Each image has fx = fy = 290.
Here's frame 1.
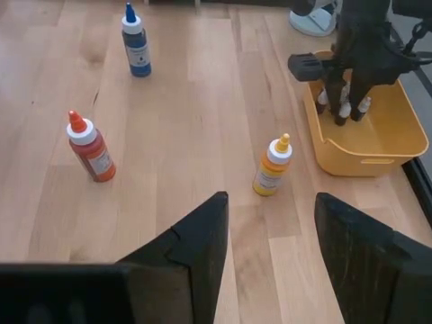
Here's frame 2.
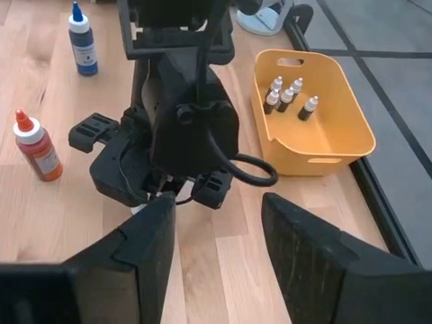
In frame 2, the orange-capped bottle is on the left.
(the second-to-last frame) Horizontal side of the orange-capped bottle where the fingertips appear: right
